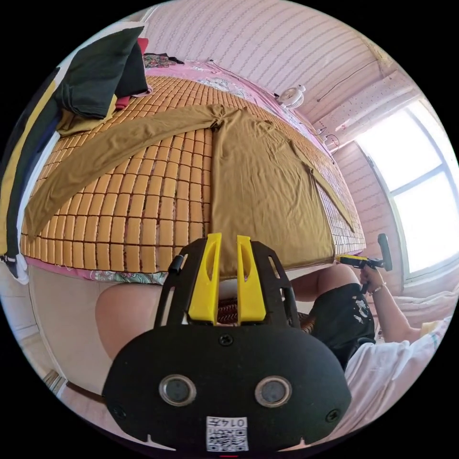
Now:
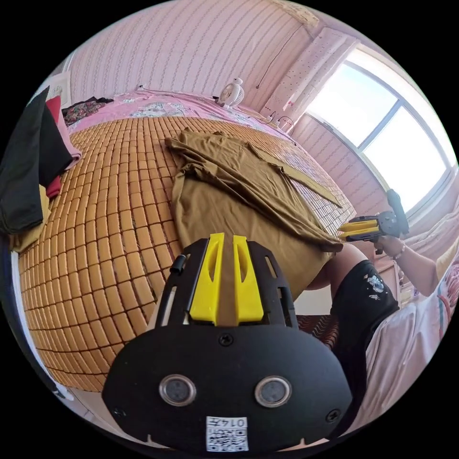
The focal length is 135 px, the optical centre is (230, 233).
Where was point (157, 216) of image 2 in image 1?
[202, 152]
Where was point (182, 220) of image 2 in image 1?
[219, 162]
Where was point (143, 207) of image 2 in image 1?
[193, 142]
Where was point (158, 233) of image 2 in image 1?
[198, 162]
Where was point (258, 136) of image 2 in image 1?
[302, 140]
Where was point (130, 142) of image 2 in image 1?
[195, 99]
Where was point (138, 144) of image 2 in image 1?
[201, 103]
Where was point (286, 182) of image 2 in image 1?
[311, 182]
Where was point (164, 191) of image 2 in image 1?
[213, 140]
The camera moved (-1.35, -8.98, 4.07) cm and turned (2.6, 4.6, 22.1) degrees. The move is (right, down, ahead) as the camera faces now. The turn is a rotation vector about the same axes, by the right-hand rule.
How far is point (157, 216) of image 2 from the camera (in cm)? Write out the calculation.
In image 1: (202, 152)
Lens distortion: too large to triangulate
Depth by eye: about 20.2 cm
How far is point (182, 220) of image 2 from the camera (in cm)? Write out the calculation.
In image 1: (219, 162)
Lens distortion: too large to triangulate
Depth by eye: about 21.5 cm
